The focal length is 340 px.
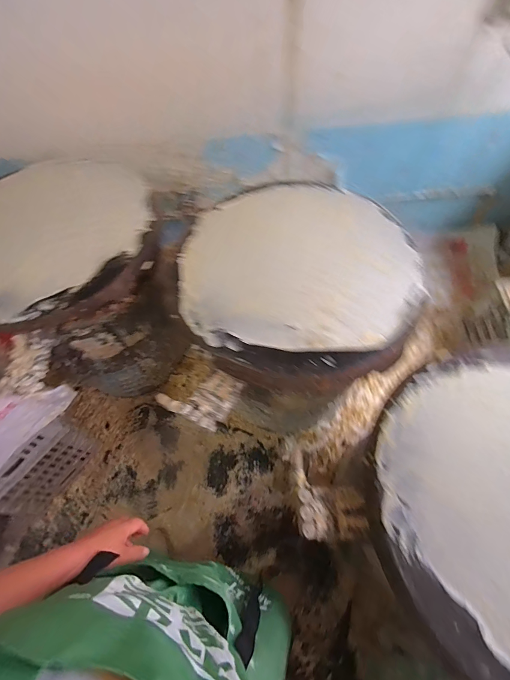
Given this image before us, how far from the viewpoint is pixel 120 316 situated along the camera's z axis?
40.76 inches

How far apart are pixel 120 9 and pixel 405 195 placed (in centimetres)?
131.3

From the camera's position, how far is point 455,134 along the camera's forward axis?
134.5 cm

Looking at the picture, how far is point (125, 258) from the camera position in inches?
36.22

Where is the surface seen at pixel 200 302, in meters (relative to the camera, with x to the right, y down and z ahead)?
(-0.131, -0.090, 0.814)

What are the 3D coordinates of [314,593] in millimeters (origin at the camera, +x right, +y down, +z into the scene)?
(211, 905, 1203)

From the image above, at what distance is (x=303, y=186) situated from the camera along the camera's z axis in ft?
3.32

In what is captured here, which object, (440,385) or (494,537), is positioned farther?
(440,385)

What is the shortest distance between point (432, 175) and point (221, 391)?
1400 millimetres

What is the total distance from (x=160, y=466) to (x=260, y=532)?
47.6 centimetres

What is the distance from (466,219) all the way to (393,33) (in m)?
0.90

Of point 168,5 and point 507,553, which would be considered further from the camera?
point 168,5

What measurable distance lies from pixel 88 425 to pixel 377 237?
1316mm

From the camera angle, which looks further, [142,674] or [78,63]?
[78,63]

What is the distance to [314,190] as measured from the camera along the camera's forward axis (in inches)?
39.15

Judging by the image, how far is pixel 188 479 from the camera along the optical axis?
1.37 meters

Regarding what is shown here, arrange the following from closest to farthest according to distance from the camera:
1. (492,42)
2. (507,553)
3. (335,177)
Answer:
(507,553) → (492,42) → (335,177)

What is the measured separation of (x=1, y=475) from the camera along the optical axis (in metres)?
1.03

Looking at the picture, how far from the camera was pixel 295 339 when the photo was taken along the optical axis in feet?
2.48

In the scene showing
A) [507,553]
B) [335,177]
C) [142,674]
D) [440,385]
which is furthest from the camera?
[335,177]

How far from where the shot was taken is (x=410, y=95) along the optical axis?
4.151ft

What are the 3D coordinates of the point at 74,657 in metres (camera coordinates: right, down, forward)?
(-0.111, 0.195, 0.208)

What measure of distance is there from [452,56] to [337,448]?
1438 millimetres
